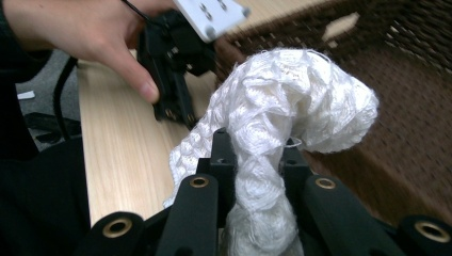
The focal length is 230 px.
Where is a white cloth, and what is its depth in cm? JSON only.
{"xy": [283, 123], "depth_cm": 8.3}
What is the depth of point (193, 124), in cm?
21.9
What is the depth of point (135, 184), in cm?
22.0
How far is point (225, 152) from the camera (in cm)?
8.3
